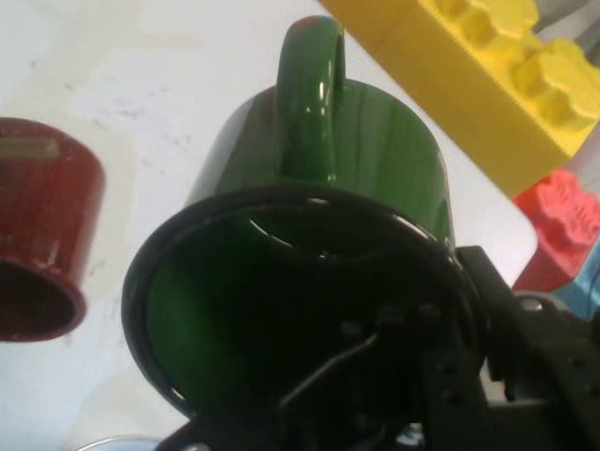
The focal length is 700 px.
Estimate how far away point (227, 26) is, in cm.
64.2
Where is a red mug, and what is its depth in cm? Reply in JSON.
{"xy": [27, 223], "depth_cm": 34.9}
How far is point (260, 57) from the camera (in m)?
0.641
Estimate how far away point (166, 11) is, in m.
0.619
